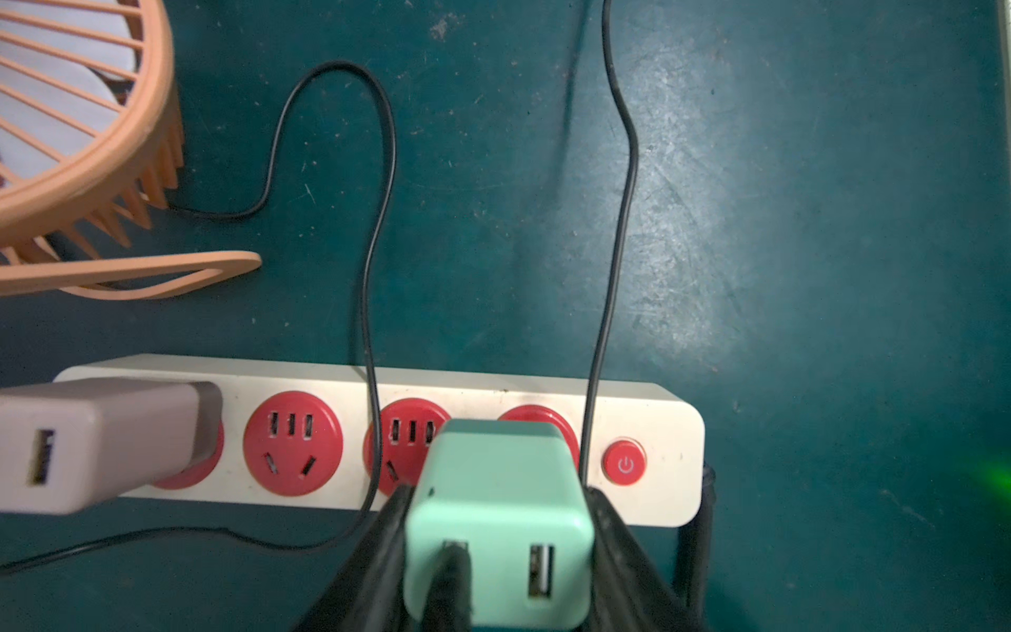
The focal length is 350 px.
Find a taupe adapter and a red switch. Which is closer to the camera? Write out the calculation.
Taupe adapter: pixel (92, 443), depth: about 8.9 cm
Red switch: pixel (624, 464), depth: about 13.0 cm
Comparison: 8.9 < 13.0
Answer: taupe adapter
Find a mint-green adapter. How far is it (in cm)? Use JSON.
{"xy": [498, 546], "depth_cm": 7.3}
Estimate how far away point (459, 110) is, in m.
0.161
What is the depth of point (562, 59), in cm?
16.2
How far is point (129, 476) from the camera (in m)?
0.099
